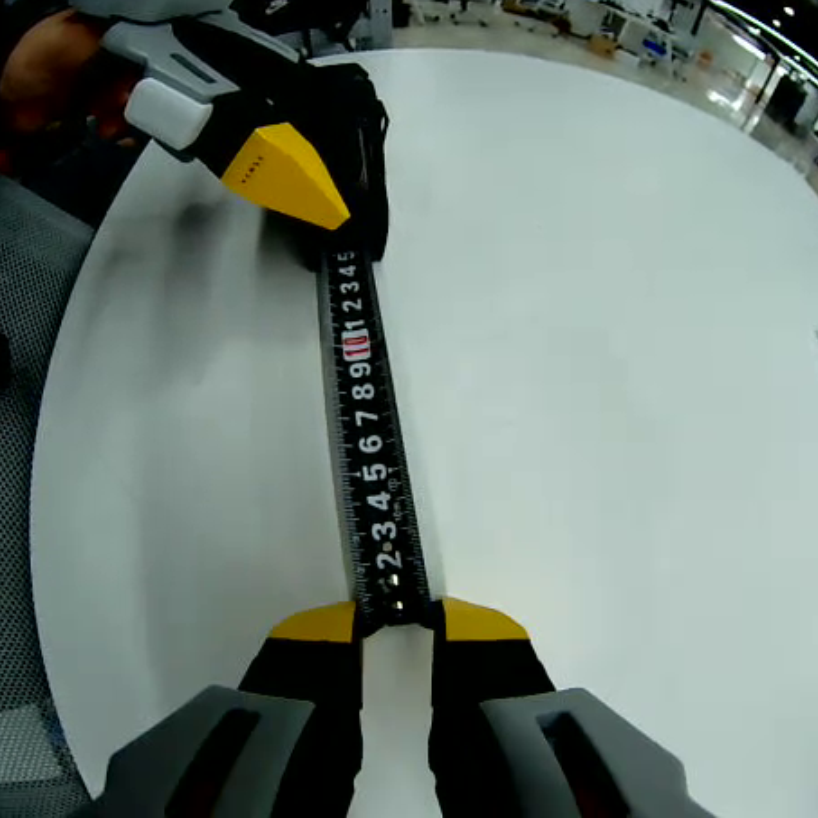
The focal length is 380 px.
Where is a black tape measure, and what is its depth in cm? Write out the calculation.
Location: (369, 464)
Edge pixels: (333, 445), (400, 434)
Apparent size = sqrt((400 - 333)**2 + (445 - 434)**2) = 68 px
Actual size ~ 2.3 cm
Distance = focal length * actual size / apparent size = 380 * 2.3 / 68 = 12.9 cm
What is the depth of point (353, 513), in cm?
11.6
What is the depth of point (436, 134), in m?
0.202
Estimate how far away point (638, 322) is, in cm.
15.8
